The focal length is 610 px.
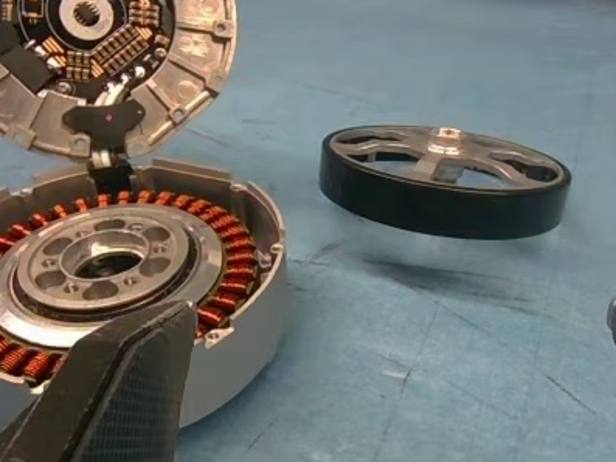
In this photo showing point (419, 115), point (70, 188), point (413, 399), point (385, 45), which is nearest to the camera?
point (413, 399)

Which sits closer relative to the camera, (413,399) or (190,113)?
(413,399)

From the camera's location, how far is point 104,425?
0.07m

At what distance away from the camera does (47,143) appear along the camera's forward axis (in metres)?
0.19

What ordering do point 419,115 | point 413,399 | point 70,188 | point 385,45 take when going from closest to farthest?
1. point 413,399
2. point 70,188
3. point 419,115
4. point 385,45

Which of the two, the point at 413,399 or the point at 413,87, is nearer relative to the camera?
the point at 413,399

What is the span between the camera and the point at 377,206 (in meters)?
0.19

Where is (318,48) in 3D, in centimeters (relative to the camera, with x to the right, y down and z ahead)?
(0.7, -11.3, 38.6)

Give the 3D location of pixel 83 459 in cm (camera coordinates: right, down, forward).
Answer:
(-2.3, 2.4, 6.4)

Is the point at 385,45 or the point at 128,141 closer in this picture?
the point at 128,141

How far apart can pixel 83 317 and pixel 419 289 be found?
104 millimetres

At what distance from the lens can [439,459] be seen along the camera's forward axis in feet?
0.49

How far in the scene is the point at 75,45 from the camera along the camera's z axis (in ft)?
0.64

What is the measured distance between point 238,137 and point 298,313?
0.401 ft

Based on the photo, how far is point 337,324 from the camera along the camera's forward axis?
18.8cm

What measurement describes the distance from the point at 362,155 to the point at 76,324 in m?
0.11

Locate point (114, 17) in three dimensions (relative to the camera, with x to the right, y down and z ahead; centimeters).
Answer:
(-6.0, -6.7, 19.6)

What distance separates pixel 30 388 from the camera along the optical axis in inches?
5.38

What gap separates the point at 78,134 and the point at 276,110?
0.13m

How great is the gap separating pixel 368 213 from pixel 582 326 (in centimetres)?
7.6

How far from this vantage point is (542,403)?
16.2 centimetres

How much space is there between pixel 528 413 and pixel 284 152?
0.521 ft

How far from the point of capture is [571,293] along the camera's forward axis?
199 millimetres
